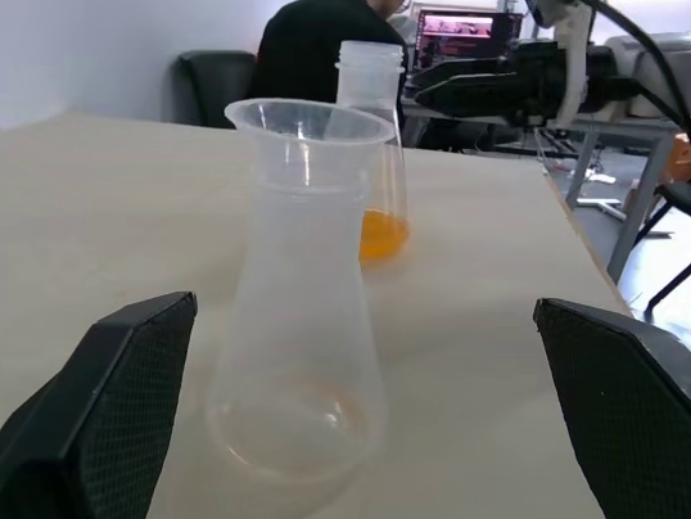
For the point at <585, 52> and the point at <374, 487>, whose distance to the camera is larger? Return JSON.
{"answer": "point at <585, 52>"}
For the point at <135, 416> and the point at <379, 439>, whose distance to the camera is larger? Return JSON.
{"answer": "point at <379, 439>"}
For the point at <358, 425> and the point at <551, 121>, whose distance to the camera is larger? Return JSON.
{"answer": "point at <551, 121>"}
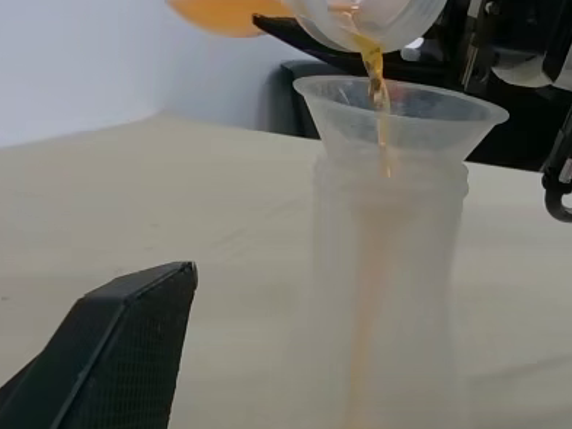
For the point at <149, 301> and the point at <540, 9>, whose distance to the camera is larger? Return JSON.
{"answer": "point at <540, 9>"}
For the point at <240, 239> and the point at <520, 66>, whose distance to the camera is larger? Return JSON.
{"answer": "point at <240, 239>"}
For the point at <118, 290> and the point at <482, 23>, whose distance to the camera is larger? Return JSON.
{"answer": "point at <482, 23>"}
